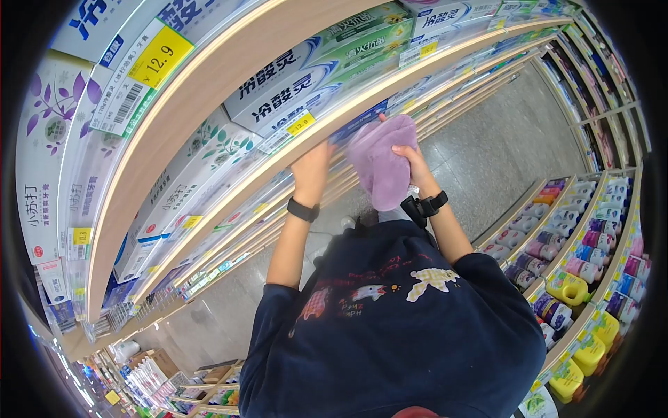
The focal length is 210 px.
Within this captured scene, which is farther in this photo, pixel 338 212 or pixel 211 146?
pixel 338 212

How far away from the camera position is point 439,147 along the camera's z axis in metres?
1.32

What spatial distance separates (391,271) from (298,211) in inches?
7.41

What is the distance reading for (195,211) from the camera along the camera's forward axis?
0.969 ft

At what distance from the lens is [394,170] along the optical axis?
0.34 m

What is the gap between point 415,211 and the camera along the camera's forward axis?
1.375ft

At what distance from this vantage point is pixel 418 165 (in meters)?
0.35

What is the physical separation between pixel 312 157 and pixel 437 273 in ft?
0.89

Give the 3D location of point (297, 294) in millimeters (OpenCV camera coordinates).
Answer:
(-64, 162, 365)

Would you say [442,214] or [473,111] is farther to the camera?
[473,111]

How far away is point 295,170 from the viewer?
374mm

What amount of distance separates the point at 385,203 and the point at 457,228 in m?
0.16

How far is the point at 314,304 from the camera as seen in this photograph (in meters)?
0.27

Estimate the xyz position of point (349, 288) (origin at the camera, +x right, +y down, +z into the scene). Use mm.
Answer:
(24, 114, 281)

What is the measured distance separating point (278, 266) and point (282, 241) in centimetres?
4.8

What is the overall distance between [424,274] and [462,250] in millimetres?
171

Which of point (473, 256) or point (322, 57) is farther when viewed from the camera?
point (473, 256)

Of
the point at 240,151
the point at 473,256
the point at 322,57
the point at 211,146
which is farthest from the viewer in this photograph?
the point at 473,256

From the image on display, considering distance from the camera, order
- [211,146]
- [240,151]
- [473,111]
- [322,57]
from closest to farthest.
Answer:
[322,57] → [211,146] → [240,151] → [473,111]

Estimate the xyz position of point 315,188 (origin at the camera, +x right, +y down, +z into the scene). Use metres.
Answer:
(-0.030, -0.032, 0.377)

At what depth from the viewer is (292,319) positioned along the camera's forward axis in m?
0.28

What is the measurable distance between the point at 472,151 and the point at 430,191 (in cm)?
139.8

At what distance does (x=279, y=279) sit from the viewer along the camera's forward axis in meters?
0.38
